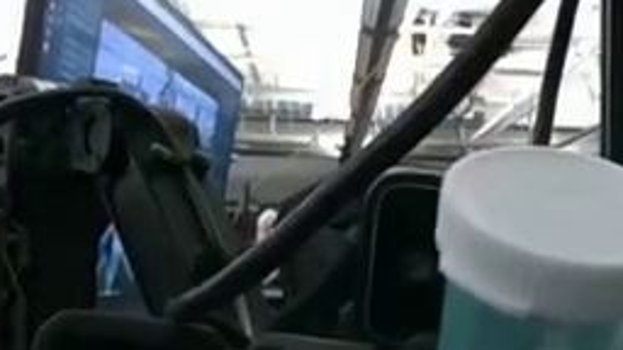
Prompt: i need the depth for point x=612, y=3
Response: 45.8cm.

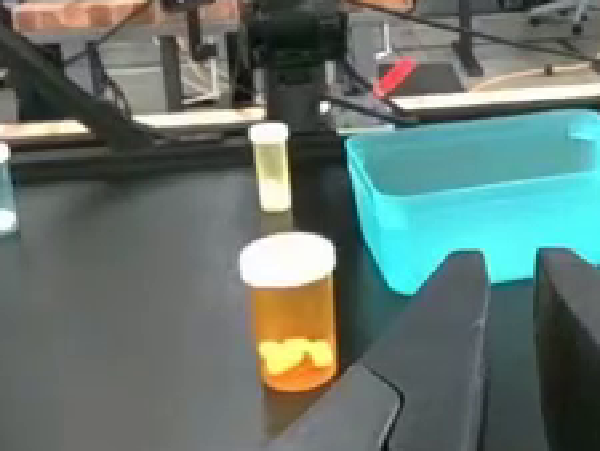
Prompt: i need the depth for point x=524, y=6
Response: 422.0cm.

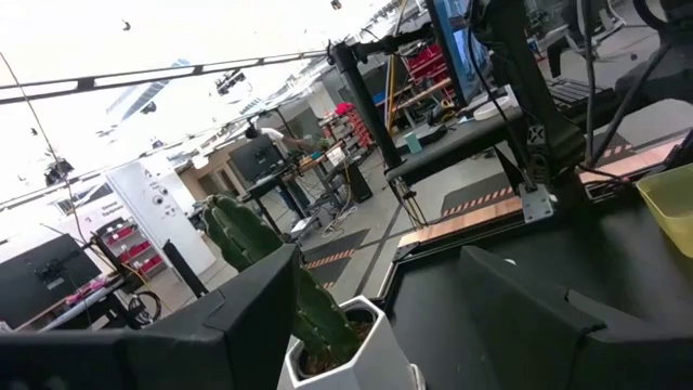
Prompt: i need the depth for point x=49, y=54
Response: 328.8cm.

